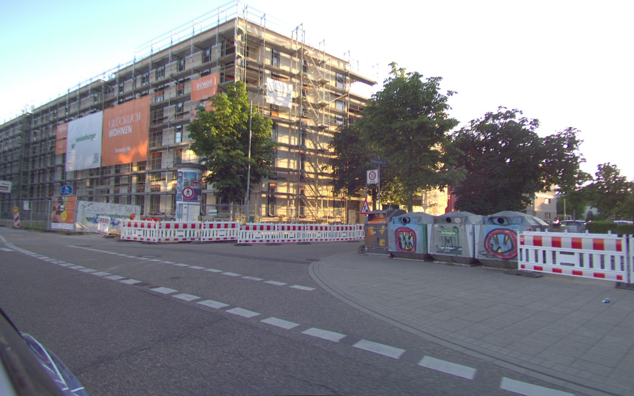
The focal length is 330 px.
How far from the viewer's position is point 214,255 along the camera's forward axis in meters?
12.3

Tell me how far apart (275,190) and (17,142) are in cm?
5393

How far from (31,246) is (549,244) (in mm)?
19488

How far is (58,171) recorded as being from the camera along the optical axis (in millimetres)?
44711

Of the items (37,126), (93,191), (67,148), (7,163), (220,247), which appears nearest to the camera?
(220,247)

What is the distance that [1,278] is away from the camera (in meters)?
7.01

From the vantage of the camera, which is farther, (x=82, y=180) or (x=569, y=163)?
(x=82, y=180)

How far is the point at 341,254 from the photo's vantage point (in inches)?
569

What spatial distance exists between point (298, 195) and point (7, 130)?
58.6 meters

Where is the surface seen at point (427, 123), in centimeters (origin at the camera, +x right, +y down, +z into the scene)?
(423, -261, 1209)

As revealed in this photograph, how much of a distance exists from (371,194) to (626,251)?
2163 cm

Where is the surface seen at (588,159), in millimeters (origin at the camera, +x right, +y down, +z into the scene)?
(15314, -1994, 18232)

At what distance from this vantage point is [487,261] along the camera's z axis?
30.5 ft

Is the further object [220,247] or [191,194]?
[191,194]

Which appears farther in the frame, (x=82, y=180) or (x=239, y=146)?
(x=82, y=180)

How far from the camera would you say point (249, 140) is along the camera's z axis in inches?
776

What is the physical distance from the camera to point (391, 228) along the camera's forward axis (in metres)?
11.8

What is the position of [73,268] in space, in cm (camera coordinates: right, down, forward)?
(-602, 176, 831)

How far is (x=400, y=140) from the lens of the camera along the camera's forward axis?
13.6m

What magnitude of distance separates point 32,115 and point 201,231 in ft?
159

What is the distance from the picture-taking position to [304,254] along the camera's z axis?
1368cm

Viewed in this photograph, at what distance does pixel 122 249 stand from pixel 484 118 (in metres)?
19.8

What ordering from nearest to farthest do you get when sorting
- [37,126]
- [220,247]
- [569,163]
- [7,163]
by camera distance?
[220,247] < [569,163] < [37,126] < [7,163]
